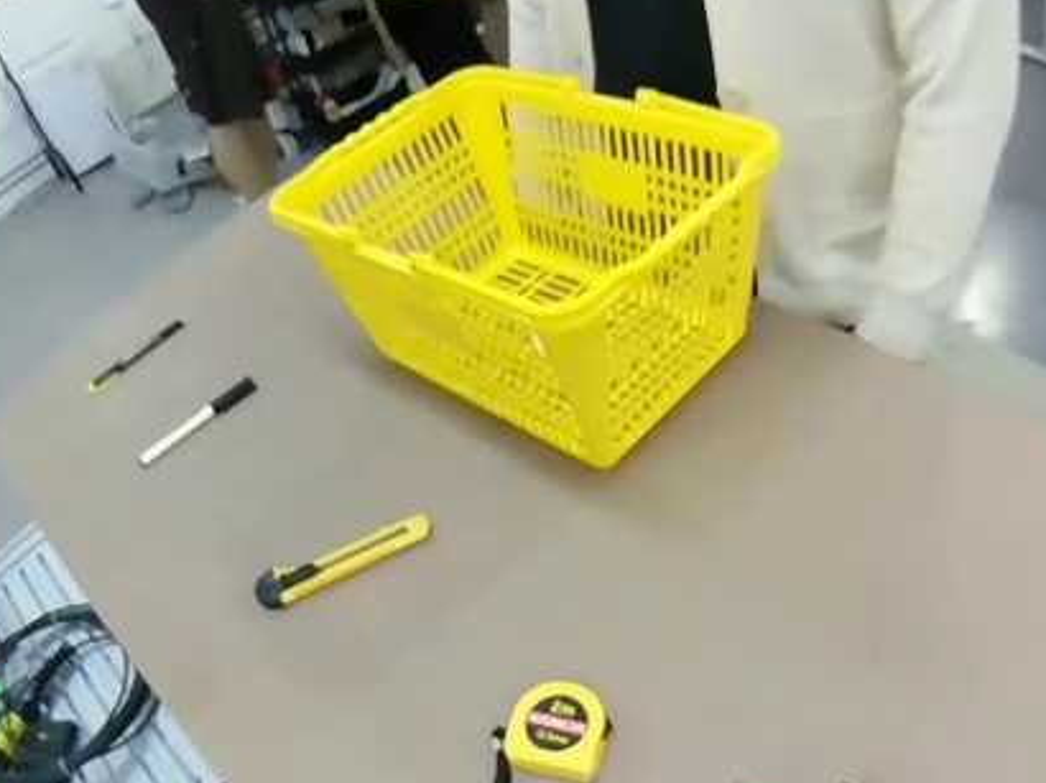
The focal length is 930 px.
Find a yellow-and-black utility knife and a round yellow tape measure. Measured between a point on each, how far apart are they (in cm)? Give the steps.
Yellow-and-black utility knife: at (284, 587), depth: about 69.9 cm
Round yellow tape measure: at (554, 735), depth: about 54.9 cm
Offset across the image: about 20.7 cm
Depth offset = 69.9 - 54.9 = 15.0 cm
Distance = sqrt(offset across the image^2 + depth offset^2) = sqrt(20.7^2 + 15.0^2) = 25.6 cm
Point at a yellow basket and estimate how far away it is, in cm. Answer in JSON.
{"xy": [534, 238], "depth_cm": 87.9}
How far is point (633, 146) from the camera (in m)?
0.708
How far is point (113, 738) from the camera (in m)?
0.822
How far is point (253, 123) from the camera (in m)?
2.518
